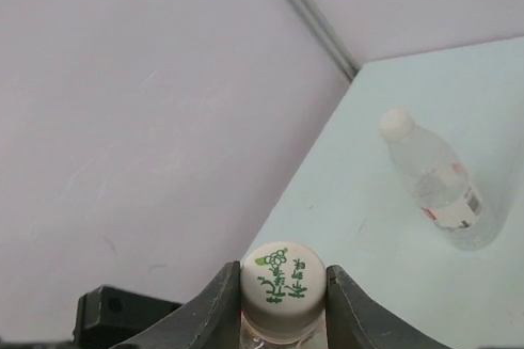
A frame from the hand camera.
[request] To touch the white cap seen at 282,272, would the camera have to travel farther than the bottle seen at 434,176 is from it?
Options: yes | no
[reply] no
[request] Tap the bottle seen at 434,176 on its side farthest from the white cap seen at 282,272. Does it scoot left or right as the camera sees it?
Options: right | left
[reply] left
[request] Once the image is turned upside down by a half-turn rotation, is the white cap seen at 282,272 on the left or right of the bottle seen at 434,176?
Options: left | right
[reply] right
